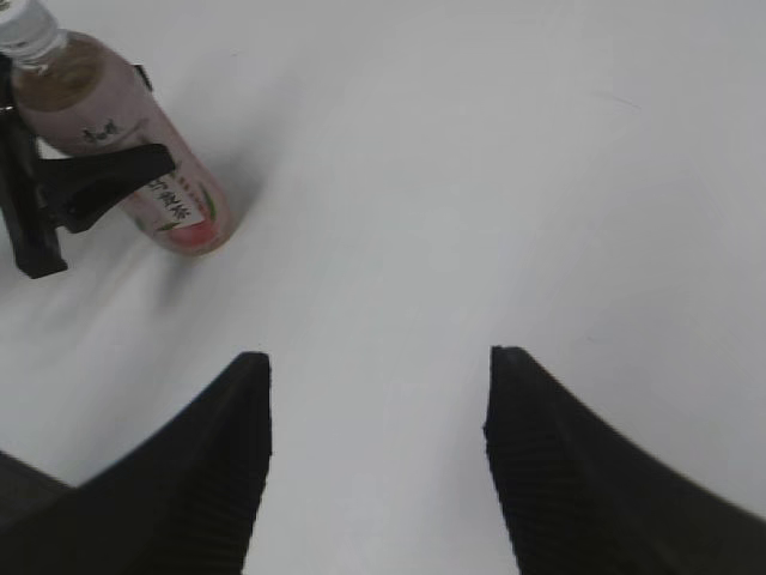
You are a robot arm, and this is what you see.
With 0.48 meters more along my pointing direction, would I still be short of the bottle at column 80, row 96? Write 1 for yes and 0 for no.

0

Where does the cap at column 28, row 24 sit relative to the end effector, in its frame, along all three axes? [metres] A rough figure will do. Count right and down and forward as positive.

(-0.15, -0.06, 0.19)

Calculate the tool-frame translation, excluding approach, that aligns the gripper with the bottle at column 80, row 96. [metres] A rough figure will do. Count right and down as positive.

(-0.14, -0.03)

